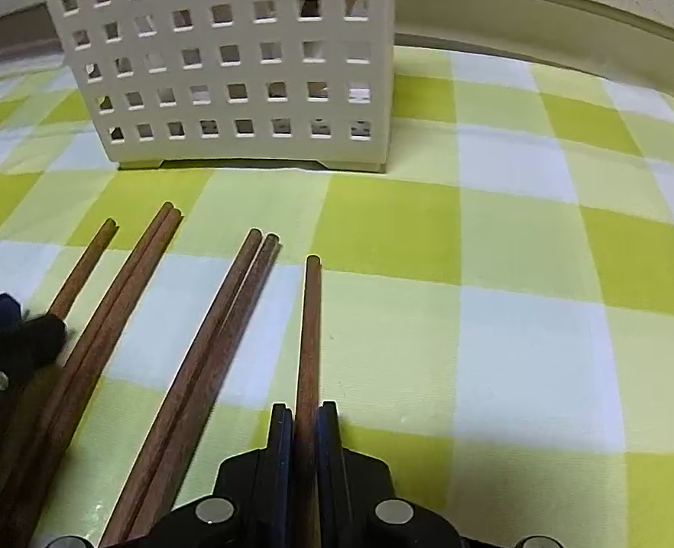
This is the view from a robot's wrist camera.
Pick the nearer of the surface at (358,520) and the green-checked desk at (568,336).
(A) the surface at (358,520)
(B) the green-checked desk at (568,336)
A
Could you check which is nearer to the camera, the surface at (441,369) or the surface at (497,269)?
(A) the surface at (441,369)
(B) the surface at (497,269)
A
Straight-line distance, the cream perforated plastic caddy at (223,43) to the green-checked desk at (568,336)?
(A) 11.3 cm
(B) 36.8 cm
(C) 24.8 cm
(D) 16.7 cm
D
